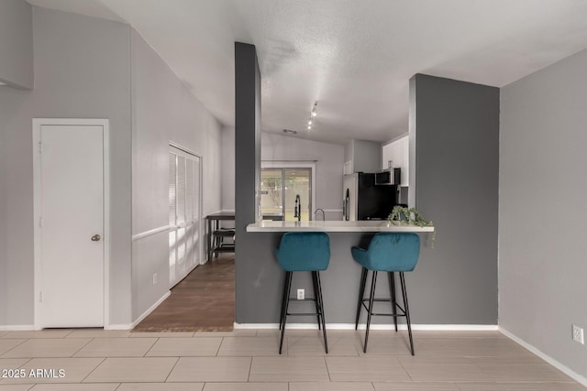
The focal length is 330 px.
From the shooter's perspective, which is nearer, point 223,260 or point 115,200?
point 115,200

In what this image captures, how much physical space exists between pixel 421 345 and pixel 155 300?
9.21 ft

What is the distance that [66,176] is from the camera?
3.13m

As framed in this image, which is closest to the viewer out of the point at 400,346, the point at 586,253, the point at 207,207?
the point at 586,253

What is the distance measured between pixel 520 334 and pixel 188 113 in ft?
15.5

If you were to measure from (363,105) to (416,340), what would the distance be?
2854mm

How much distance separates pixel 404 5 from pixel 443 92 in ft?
4.26

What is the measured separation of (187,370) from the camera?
2.46 meters

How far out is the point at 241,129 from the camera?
122 inches

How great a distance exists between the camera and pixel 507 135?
306 cm

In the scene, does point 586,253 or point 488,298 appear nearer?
point 586,253

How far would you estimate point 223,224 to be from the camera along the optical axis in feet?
22.8

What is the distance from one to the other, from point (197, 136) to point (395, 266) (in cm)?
395

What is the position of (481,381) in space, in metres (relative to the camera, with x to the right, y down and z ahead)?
(1.32, 1.30, 2.34)

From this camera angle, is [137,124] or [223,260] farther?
[223,260]

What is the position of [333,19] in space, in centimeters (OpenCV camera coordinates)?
(29, -126, 240)

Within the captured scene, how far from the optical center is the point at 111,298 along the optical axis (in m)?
3.16

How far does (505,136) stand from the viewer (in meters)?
3.09

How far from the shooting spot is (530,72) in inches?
109

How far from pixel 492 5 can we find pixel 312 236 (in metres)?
1.94

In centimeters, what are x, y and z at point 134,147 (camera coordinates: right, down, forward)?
(-153, -46, 322)

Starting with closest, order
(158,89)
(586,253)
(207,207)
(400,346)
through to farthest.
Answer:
(586,253)
(400,346)
(158,89)
(207,207)

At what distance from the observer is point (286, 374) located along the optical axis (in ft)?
7.89
